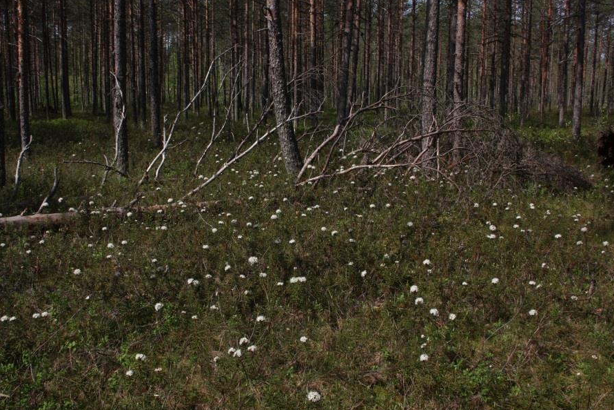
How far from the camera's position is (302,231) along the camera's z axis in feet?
21.8

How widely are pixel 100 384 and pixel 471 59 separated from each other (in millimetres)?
45788

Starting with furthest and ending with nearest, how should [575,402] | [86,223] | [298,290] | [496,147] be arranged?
[496,147], [86,223], [298,290], [575,402]

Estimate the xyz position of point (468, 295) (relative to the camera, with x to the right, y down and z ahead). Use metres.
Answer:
(1.75, 0.98, 5.25)

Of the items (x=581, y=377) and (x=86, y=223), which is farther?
(x=86, y=223)

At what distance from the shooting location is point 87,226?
7.14 m

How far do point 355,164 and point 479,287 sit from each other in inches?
229

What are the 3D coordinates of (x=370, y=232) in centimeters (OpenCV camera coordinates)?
(87, 38, 658)

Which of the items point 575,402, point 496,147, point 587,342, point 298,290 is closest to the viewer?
point 575,402

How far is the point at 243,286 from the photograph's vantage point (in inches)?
210

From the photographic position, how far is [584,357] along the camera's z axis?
14.1ft

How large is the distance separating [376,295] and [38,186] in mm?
7749

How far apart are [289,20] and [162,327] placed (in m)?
22.5

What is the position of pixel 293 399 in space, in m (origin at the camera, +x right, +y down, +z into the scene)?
(-0.10, 1.52, 3.74)

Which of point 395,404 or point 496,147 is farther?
point 496,147

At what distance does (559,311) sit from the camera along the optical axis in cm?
487

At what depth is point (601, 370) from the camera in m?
4.05

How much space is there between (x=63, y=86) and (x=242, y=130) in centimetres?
1025

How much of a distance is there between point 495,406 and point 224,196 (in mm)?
5600

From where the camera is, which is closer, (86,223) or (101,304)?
(101,304)

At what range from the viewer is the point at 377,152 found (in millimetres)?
8605

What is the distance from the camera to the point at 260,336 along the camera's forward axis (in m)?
4.64

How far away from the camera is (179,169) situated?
11445mm
